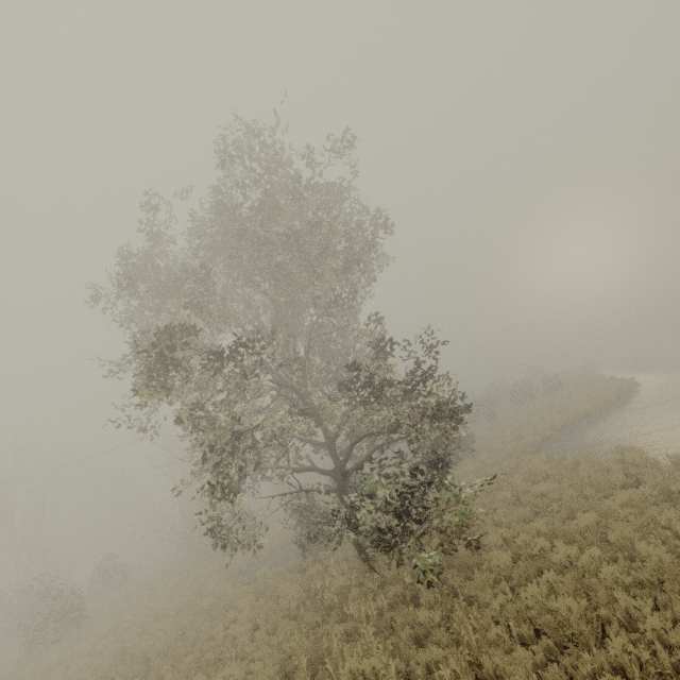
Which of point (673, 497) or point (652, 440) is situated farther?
point (652, 440)

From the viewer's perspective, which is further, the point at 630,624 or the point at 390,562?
the point at 390,562

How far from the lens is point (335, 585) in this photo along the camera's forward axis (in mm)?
11148

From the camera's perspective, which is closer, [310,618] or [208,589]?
[310,618]

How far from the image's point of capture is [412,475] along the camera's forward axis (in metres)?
8.31

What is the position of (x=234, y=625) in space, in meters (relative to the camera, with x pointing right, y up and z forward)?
(-3.64, -9.81, 11.70)

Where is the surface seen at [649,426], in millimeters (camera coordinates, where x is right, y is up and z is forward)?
(14184, -3966, 15570)

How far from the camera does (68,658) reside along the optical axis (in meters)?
15.0

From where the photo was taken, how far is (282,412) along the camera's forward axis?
9.66 m

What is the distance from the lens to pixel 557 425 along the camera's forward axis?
21500 millimetres

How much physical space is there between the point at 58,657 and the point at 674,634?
80.4 feet

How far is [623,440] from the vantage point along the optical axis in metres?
15.2

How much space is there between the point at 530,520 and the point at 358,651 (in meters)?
7.07

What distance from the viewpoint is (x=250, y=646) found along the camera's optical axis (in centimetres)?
999

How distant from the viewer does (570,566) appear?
7.94 metres

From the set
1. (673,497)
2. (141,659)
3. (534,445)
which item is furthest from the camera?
(534,445)

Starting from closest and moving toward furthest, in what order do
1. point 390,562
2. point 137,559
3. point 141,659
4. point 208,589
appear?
point 390,562
point 141,659
point 208,589
point 137,559

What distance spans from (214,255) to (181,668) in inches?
521

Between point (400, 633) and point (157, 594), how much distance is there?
59.7ft

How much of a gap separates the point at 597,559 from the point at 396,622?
16.5 ft
